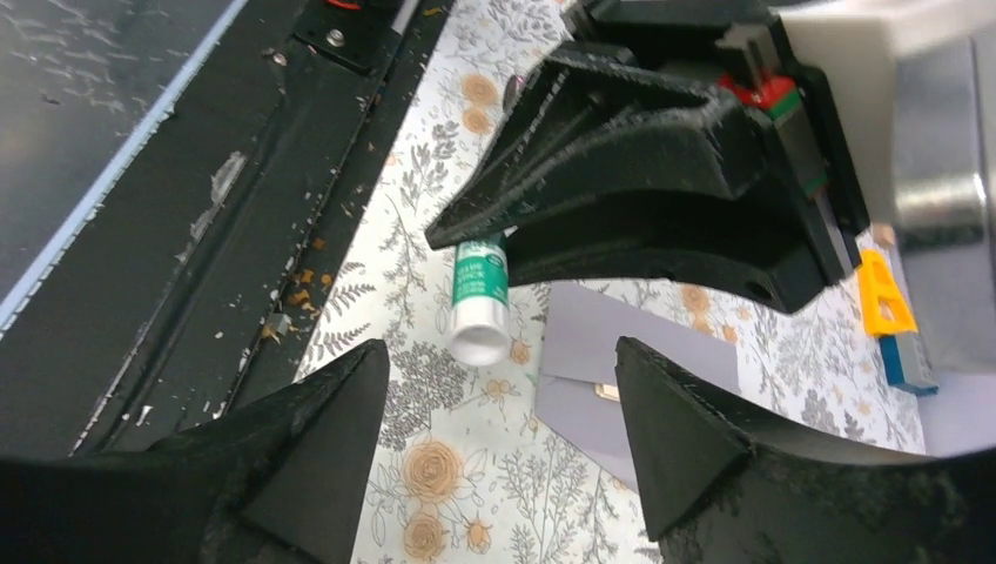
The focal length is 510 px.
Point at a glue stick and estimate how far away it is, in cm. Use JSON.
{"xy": [478, 322], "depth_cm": 15.0}
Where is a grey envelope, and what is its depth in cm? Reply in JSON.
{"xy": [590, 317], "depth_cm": 45.9}
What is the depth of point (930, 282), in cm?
7.4
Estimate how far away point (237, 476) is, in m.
0.068
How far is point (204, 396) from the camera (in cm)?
31.0
